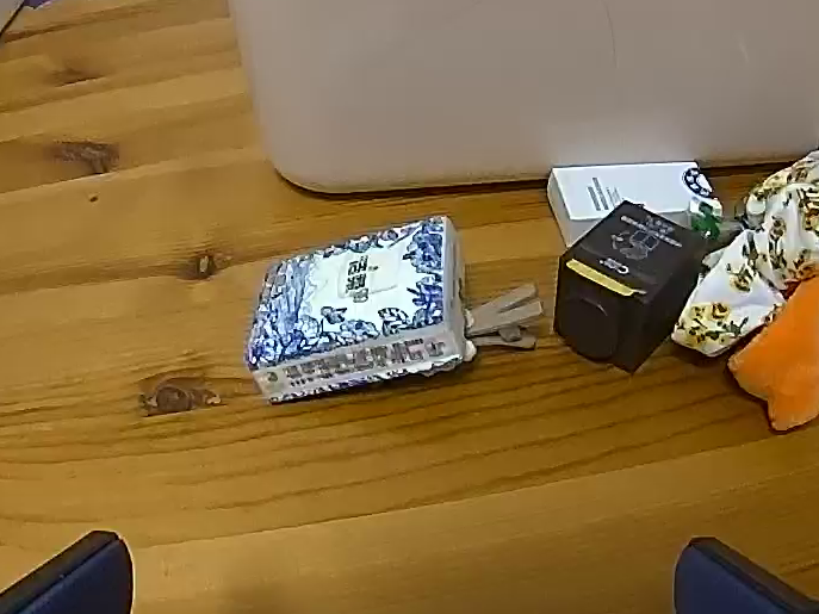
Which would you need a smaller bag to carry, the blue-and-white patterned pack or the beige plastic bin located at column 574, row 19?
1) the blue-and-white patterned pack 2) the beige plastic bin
1)
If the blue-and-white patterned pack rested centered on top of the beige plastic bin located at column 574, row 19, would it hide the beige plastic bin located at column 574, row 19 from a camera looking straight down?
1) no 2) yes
1)
